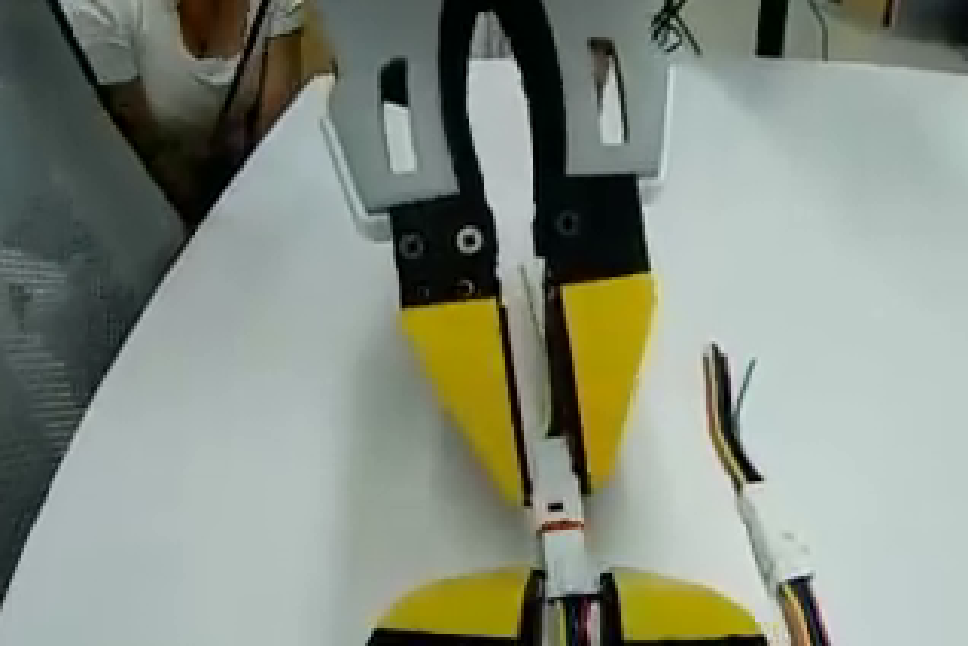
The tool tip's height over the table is 0.037 m.
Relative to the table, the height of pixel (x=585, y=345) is 0.066 m.
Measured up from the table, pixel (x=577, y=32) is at 0.121 m.
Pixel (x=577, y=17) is 0.125 m above the table.
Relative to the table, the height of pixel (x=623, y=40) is 0.119 m.
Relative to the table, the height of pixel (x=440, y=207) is 0.091 m.
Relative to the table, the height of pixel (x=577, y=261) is 0.080 m.
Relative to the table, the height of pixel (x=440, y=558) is 0.000 m.
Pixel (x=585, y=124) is 0.103 m above the table.
